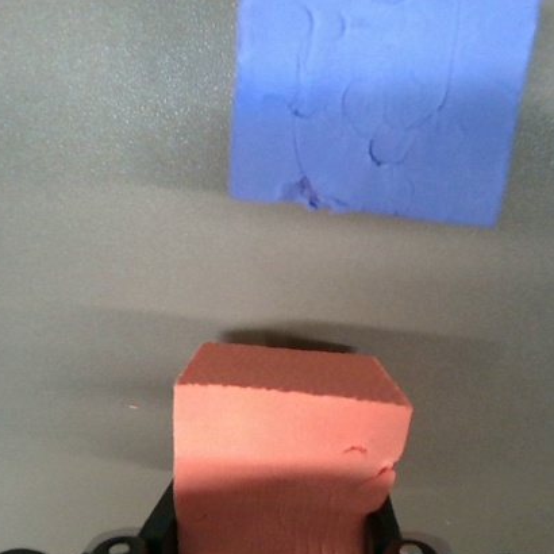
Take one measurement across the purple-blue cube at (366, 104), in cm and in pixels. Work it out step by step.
True span ≈ 6.2 cm
Endpoints: (233, 97), (517, 112)
Span in pixels = √((517 − 233)² + (112 − 97)²) = 284 px
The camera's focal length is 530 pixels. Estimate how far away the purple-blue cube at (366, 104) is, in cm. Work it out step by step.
Depth = focal length × true span ÷ span in pixels = 530 × 6.2 ÷ 284 = 11.6 cm
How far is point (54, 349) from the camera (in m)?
0.197
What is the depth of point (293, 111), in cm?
11.3
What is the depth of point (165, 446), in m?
0.211
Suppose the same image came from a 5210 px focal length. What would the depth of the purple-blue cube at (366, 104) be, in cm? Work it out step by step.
Depth = focal length × true span ÷ span in pixels = 5210 × 6.2 ÷ 284 = 113.7 cm
